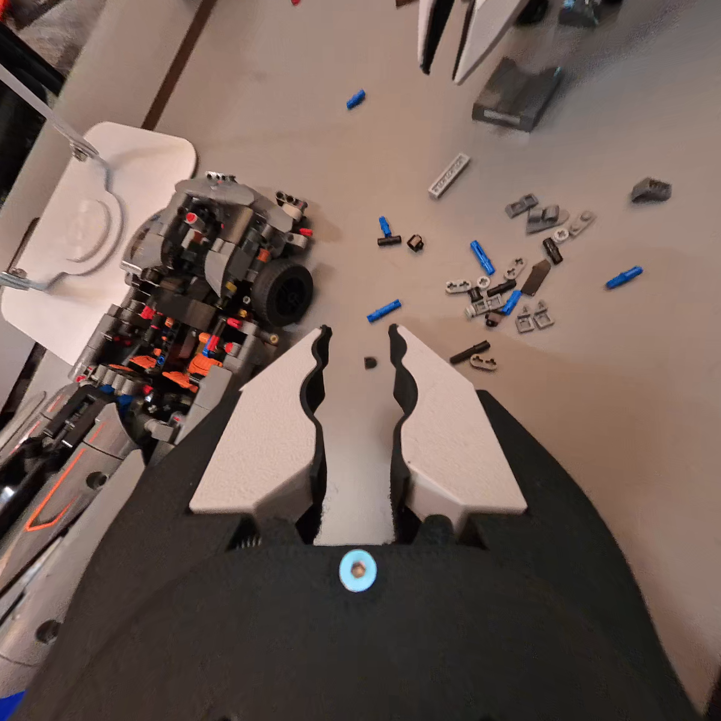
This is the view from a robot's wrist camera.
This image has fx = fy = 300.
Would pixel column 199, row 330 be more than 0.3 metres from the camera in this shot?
No

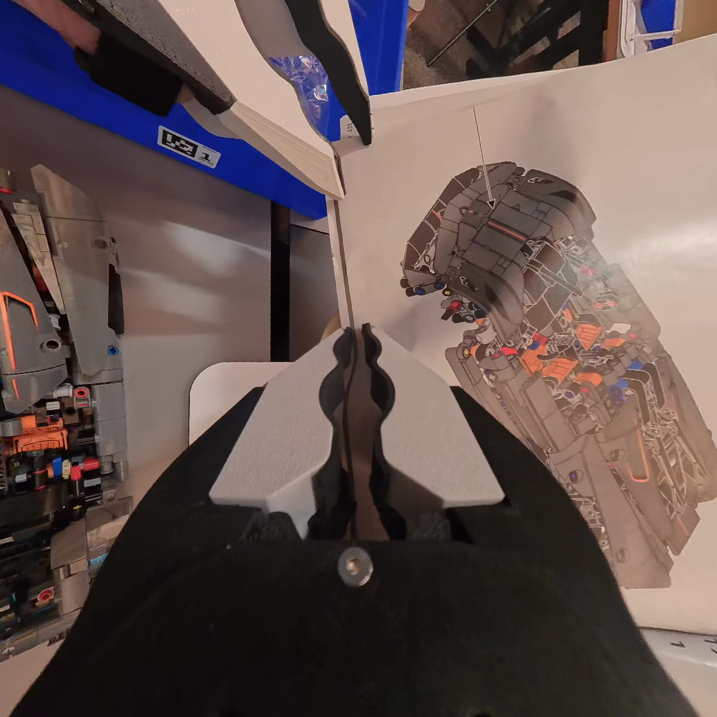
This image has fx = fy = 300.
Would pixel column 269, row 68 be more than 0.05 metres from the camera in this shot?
Yes

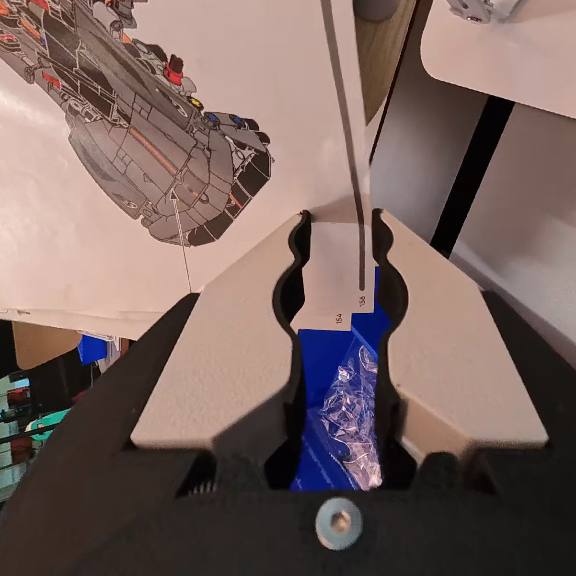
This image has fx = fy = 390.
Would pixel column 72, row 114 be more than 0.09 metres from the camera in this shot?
Yes

